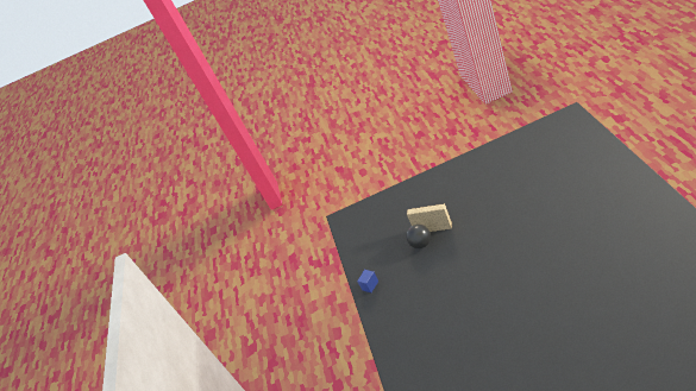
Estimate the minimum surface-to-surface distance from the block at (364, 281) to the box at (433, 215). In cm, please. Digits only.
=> 10.7
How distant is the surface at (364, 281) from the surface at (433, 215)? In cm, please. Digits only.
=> 15.5
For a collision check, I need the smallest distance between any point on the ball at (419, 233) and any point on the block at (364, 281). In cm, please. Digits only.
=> 7.5
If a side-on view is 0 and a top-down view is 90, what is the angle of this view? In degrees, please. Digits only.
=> 39
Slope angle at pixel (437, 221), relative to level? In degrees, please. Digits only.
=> 90
